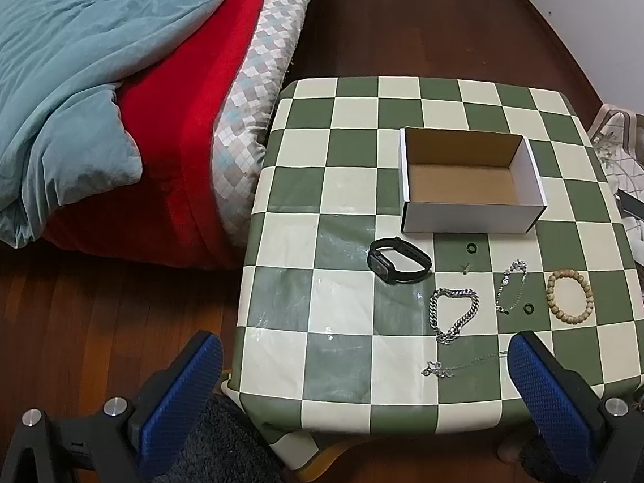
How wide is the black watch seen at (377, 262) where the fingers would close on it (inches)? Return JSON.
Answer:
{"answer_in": 2.1}
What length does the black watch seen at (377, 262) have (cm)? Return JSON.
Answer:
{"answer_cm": 7.7}
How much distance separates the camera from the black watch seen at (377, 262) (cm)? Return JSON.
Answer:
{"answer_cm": 40.6}
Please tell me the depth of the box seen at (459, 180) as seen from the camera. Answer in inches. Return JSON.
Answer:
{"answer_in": 19.0}
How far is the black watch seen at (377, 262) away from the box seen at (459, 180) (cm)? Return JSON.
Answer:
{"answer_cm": 17.9}
